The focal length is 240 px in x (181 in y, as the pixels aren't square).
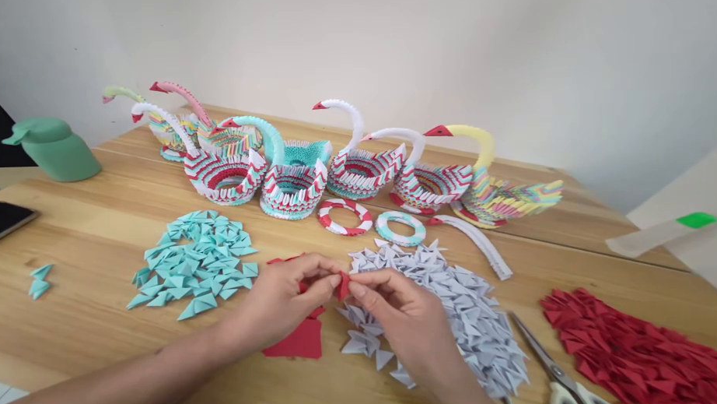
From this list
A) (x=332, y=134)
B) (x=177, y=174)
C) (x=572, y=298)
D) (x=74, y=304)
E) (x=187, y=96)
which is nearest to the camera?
(x=74, y=304)

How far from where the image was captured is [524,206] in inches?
19.90

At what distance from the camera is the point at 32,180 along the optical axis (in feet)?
1.012

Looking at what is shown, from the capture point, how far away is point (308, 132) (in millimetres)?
704

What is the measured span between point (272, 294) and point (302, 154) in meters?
0.373

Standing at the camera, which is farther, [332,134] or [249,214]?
[332,134]

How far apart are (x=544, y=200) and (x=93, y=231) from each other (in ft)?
2.432

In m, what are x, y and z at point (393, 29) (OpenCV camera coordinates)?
(0.084, -0.515, 0.516)

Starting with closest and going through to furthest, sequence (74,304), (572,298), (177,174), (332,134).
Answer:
1. (74,304)
2. (177,174)
3. (572,298)
4. (332,134)

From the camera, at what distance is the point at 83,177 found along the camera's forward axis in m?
0.327

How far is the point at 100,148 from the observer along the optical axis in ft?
1.321

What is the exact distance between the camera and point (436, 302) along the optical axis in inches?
10.75

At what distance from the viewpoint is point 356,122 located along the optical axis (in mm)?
375

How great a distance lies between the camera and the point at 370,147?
667 mm

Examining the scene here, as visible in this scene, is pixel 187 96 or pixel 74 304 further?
pixel 187 96

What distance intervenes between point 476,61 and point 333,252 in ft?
2.146

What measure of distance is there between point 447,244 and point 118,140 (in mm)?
754

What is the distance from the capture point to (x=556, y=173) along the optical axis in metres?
0.855

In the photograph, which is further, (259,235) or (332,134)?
(332,134)

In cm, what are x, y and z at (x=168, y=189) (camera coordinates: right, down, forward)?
(-34.7, -2.4, 38.3)

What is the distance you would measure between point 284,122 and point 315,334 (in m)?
0.631

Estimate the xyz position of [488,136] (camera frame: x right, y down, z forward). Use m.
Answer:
(0.204, -0.144, 0.445)

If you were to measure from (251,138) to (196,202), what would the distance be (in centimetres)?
18.3
